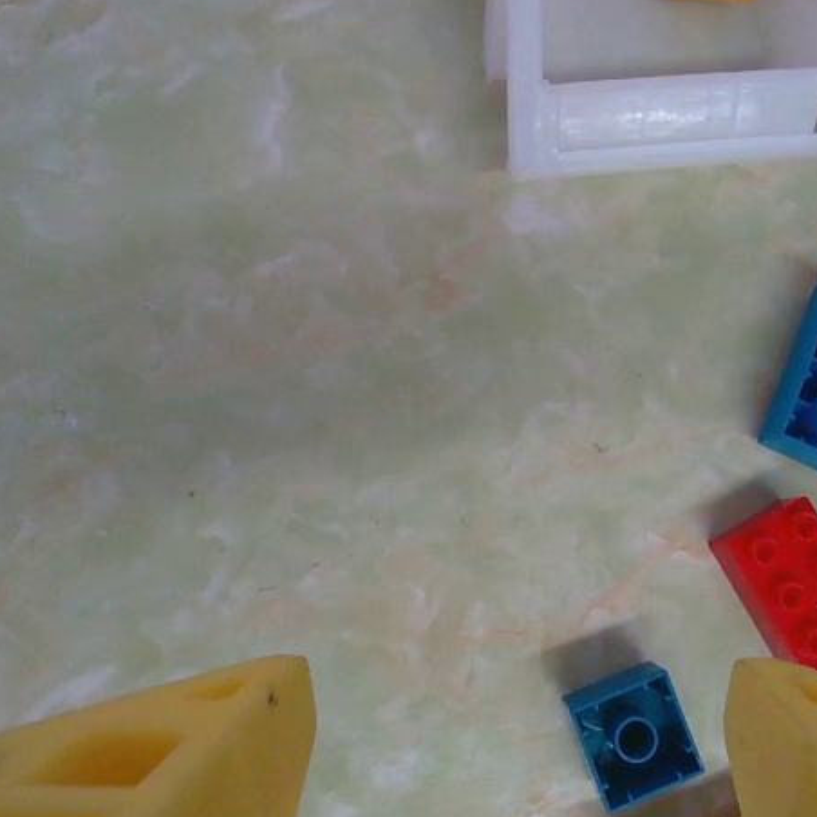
width across the blue brick at pixel (629,723) (millimeters): 32
sensor-to-blue brick at pixel (629,723) distance (millimeters): 216
